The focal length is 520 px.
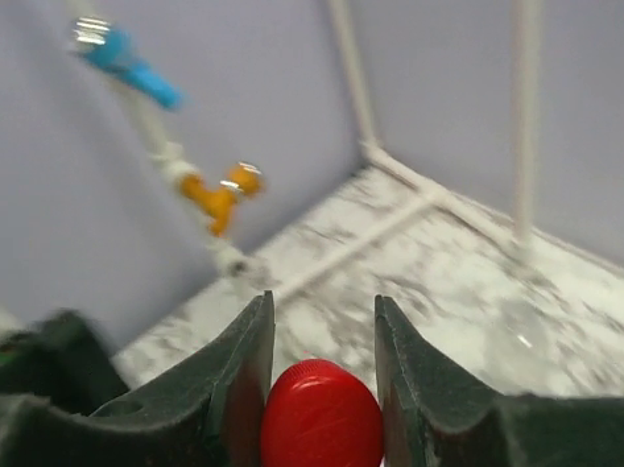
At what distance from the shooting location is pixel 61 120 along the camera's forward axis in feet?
2.215

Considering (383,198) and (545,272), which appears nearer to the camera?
(545,272)

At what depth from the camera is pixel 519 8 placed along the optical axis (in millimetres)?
502

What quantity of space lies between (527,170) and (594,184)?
11.1 centimetres

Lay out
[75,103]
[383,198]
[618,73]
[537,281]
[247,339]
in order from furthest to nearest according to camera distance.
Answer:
[383,198] → [537,281] → [75,103] → [618,73] → [247,339]

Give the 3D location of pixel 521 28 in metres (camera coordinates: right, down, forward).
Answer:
(0.213, -0.209, 0.512)

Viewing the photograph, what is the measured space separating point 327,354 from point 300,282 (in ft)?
0.435

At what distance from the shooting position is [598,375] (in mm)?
604

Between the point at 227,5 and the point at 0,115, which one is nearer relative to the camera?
the point at 0,115

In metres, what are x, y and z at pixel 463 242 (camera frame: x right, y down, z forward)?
(0.245, 0.014, 0.818)

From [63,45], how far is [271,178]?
380 mm

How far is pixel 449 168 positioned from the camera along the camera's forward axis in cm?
89.8

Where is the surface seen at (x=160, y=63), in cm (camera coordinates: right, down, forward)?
(-20.5, -23.0, 71.9)

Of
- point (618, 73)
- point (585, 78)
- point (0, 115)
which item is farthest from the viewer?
point (0, 115)

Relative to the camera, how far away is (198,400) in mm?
81

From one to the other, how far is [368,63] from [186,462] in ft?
2.928

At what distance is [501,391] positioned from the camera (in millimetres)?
624

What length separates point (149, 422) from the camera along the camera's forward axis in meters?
0.069

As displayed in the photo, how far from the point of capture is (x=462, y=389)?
0.079 metres

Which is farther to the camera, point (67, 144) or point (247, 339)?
point (67, 144)

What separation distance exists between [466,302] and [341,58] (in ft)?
1.540

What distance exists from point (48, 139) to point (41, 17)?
0.143m

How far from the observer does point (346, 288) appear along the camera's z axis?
815mm
